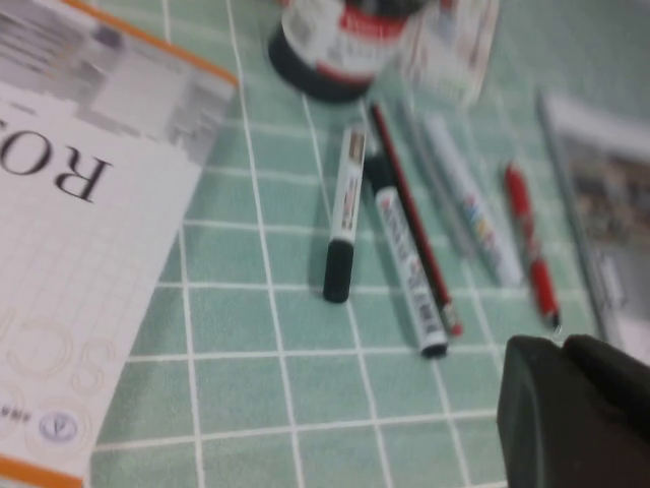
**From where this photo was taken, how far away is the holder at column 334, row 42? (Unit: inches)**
16.2 in

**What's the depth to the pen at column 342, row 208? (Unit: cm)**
39.1 cm

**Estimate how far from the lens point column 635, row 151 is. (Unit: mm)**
595 mm

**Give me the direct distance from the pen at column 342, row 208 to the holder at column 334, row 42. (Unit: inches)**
4.5 in

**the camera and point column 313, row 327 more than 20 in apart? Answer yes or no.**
no

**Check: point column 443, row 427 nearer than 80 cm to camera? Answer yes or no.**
yes

